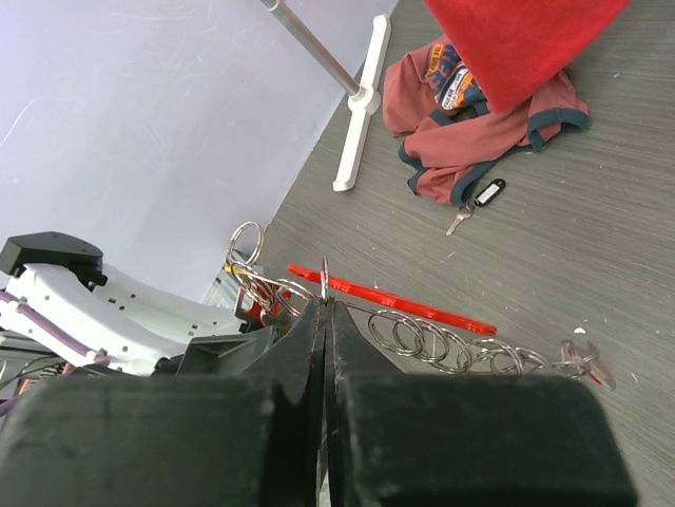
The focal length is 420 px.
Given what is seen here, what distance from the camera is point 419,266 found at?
0.603 m

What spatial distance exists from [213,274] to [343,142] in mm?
398

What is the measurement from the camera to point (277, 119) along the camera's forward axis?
0.843 m

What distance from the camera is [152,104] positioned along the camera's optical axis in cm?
69.8

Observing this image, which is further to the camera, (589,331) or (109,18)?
(109,18)

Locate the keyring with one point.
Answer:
(325, 281)

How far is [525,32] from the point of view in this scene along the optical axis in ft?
1.279

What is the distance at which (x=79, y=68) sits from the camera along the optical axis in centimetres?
61.8

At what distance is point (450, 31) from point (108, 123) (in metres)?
0.562

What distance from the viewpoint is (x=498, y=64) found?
404 mm

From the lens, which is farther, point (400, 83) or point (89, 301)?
point (400, 83)

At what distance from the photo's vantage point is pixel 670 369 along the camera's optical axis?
0.391m

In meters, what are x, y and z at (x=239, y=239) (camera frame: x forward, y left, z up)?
(0.900, 0.199, 0.041)

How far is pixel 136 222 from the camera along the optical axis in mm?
766

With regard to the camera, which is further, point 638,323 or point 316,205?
point 316,205

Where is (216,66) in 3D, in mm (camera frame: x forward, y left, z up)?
(731, 204, 341)

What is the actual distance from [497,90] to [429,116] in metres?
0.180

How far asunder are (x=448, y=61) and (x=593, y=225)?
0.293m
